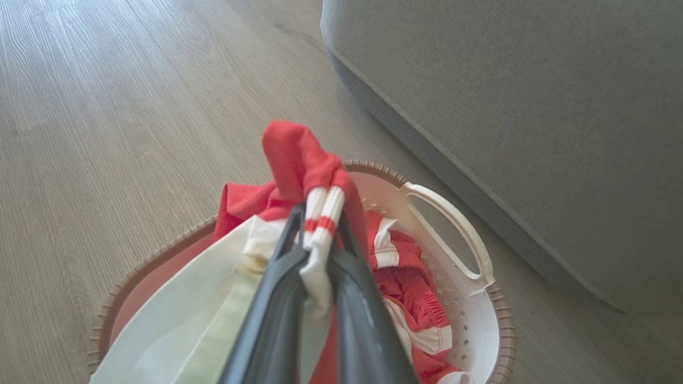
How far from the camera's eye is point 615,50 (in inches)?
8.56

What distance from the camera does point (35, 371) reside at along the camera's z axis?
300mm

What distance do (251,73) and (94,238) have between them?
364mm

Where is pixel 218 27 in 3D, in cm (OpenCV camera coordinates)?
(-25.5, -34.3, 58.6)

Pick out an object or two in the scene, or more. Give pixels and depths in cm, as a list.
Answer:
- cream perforated plastic basket (478, 332): 27.6 cm
- grey fabric seat (518, 86): 27.3 cm

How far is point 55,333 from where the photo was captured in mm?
319

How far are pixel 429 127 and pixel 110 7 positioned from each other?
0.70 m

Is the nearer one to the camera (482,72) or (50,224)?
(482,72)

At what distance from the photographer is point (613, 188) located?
0.26 metres

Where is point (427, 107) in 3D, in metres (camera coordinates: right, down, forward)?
(0.102, -0.101, 0.357)

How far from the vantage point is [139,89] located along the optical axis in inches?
19.09

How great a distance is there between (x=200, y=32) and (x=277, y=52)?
0.543ft

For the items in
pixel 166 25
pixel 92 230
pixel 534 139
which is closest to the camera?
pixel 534 139

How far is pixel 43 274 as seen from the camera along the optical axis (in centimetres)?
34.2

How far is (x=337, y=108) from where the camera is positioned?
0.53m

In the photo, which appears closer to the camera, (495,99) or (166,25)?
(495,99)

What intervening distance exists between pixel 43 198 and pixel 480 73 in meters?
0.57

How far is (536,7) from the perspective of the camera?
236mm
